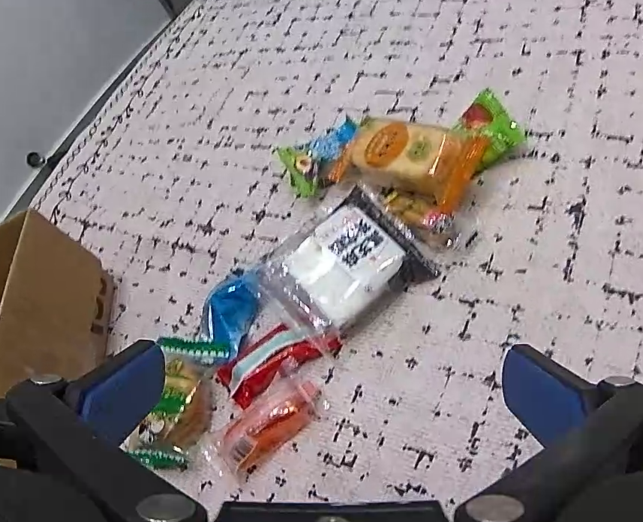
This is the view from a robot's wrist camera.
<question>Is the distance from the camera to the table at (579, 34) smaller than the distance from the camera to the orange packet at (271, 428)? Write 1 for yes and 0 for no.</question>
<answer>0</answer>
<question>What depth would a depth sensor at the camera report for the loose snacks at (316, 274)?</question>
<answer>The distance between the lens and the loose snacks at (316, 274) is 294 millimetres.</answer>
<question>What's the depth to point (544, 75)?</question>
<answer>The image puts point (544, 75) at a depth of 341 millimetres.</answer>
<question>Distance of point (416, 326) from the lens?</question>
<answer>Point (416, 326) sits 284 millimetres from the camera.</answer>
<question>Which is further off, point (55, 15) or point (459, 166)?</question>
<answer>As for point (55, 15) and point (459, 166), the farther away is point (55, 15).</answer>
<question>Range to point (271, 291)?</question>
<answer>Point (271, 291) sits 300 millimetres from the camera.</answer>
